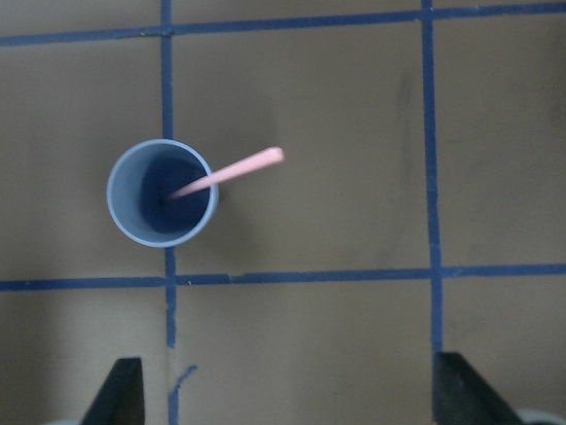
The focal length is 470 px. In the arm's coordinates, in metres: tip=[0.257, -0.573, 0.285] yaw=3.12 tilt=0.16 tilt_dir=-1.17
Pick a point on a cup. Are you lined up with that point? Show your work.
Cup: pixel (157, 167)
Spot straight below the gripper: (285, 272)
Offset right in the picture ~ -0.110 m
Offset up in the picture ~ 0.096 m
Picture right, in the arm's axes = (cos(yaw), sin(yaw)) = (cos(3.12), sin(3.12)) = (-1.000, 0.022)
Picture up, in the arm's axes = (-sin(yaw), cos(yaw)) = (-0.022, -1.000)
Move = offset right * picture right + offset up * picture up = -0.110 * (-1.000, 0.022) + 0.096 * (-0.022, -1.000) = (0.108, -0.098) m
New position = tip + move = (0.257, -0.573) + (0.108, -0.098) = (0.365, -0.671) m
Length of the move = sqrt(0.108**2 + (-0.098)**2) = 0.146 m
Lined up (within 0.02 m)? 0.146 >= 0.02, so no
